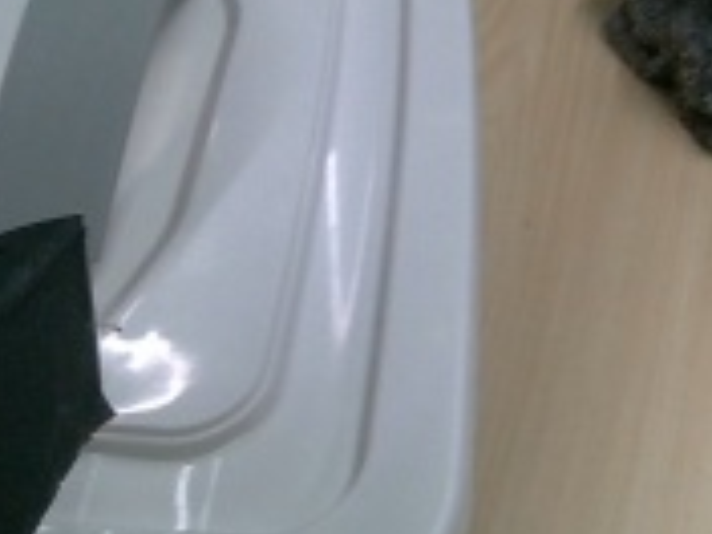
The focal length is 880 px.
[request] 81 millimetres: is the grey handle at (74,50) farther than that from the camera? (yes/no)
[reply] Yes
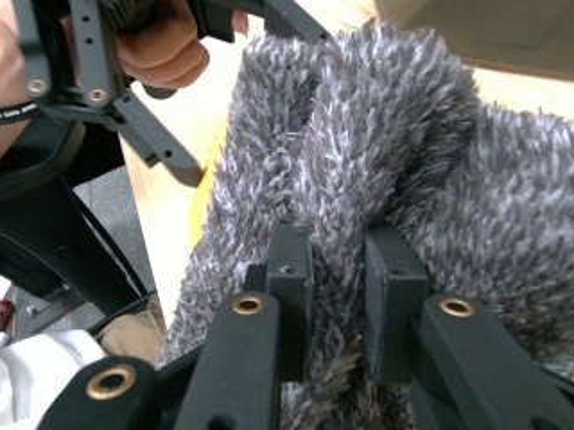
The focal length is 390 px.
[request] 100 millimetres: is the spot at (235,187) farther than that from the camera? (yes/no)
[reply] No
